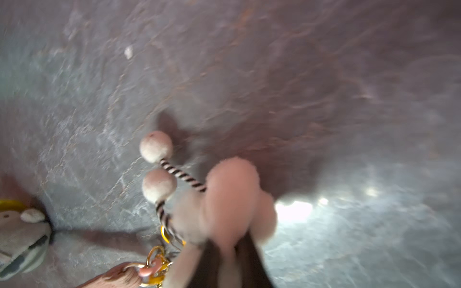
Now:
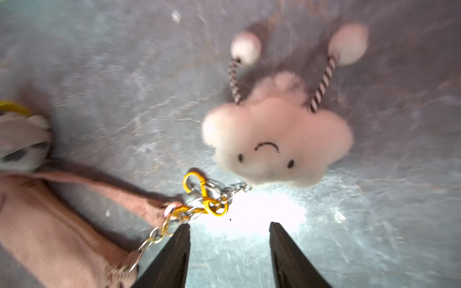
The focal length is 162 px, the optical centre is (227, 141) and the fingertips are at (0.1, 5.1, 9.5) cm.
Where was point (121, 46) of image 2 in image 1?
[82, 104]
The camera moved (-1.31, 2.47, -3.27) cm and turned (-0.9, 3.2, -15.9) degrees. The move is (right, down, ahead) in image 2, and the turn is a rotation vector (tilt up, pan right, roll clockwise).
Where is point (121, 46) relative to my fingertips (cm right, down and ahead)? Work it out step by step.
Match in image 1: (82, 104)
Lens distortion: small
Without the rotation = (82, 104) rotated by (0.9, -3.2, 15.9) degrees = (81, 57)
Shift in x = 81 - 121 = -40 px
Pixels from centre = 81 - 227 = -146 px
Depth = (focal length * move right - pixels from centre * move ahead) / shift = (162 * (-1.31) - (-146) * (-3.27)) / (-40) = (-212.22 - 477.42) / (-40) = -689.64 / (-40) = 17.2 cm
Right of the camera ~ -11.3 cm
Down from the camera ~ -9.4 cm
Offset = (right, down, depth) - fingertips = (-11.3, -9.4, 17.2) - (0.1, 5.1, 9.5) = (-11.4, -14.5, 7.7) cm
Would closing now pinch that exact spot? no
